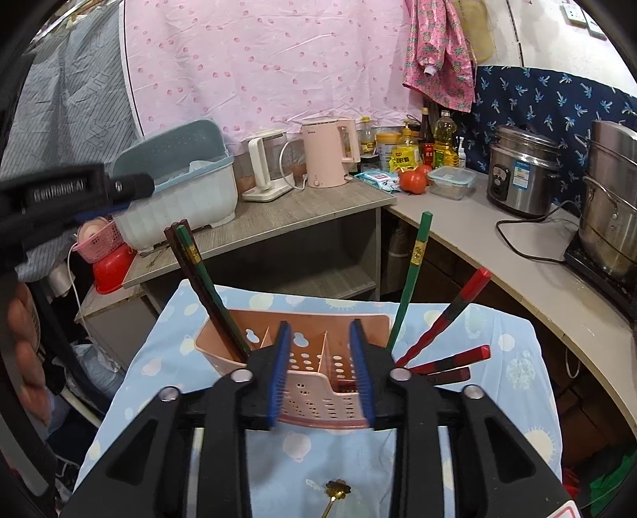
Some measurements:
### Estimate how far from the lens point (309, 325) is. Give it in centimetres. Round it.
24

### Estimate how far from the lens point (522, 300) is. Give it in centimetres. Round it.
34

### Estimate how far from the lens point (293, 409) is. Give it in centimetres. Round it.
25

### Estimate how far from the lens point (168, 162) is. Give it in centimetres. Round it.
68

